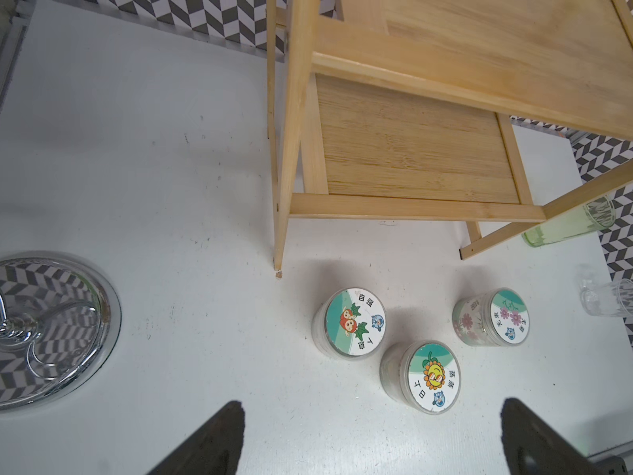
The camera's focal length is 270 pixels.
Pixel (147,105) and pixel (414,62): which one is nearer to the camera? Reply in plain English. Pixel (414,62) is nearer the lens.
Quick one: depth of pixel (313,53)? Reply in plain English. Looks like 11.9 cm.
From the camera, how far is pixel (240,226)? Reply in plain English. About 41.0 cm from the camera.
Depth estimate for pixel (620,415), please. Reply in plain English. It's about 42.6 cm away.
